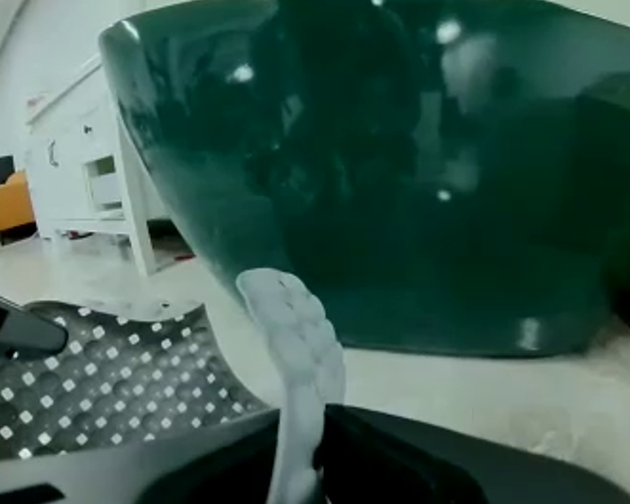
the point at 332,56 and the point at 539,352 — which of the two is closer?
the point at 332,56

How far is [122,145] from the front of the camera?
0.823 metres

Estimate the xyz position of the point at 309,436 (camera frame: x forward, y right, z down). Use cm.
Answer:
(9.3, -0.2, 6.7)

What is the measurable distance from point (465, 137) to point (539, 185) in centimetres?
11.6

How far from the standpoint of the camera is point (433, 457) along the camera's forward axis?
0.060 metres

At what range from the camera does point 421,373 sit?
17.23 inches

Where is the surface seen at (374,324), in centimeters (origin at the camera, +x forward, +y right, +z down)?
(46.6, 9.9, 12.1)

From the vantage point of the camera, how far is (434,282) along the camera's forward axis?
401 mm

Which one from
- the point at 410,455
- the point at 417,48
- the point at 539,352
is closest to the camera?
the point at 410,455

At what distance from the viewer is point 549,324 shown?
0.383m

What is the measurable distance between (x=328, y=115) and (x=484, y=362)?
0.472 m

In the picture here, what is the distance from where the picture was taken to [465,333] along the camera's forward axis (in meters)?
0.429

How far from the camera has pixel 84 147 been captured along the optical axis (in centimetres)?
88.8

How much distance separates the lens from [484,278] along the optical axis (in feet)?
1.233

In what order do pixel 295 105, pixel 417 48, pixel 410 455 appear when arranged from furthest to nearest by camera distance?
1. pixel 295 105
2. pixel 417 48
3. pixel 410 455

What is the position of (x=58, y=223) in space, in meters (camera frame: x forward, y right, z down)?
(1.190, -1.316, -0.155)

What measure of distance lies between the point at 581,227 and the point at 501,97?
0.209 m

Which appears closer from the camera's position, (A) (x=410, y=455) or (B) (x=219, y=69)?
(A) (x=410, y=455)

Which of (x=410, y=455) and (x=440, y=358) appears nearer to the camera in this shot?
(x=410, y=455)

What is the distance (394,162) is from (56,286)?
4.243 ft

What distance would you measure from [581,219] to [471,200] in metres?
0.166

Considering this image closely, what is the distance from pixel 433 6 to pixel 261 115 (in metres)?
0.246

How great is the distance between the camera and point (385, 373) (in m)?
0.445
